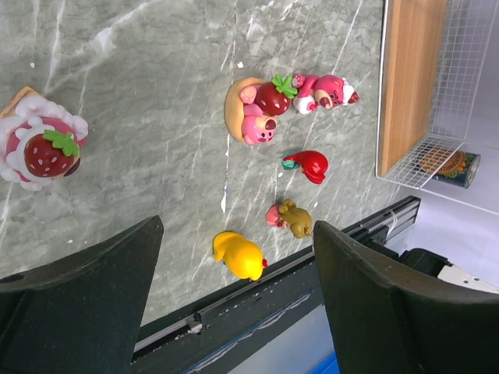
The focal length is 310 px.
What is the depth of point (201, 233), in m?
0.322
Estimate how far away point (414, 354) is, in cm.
6.2
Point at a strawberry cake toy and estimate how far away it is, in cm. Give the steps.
Location: (255, 100)
Opposite edges: (238, 140), (267, 81)
Size in the image = sqrt((267 - 238)^2 + (140 - 81)^2) = 66 px
Physical size ≈ 6.2 cm
Depth = focal length * physical size / size in the image = 310 * 6.2 / 66 = 29.1 cm
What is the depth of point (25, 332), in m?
0.061
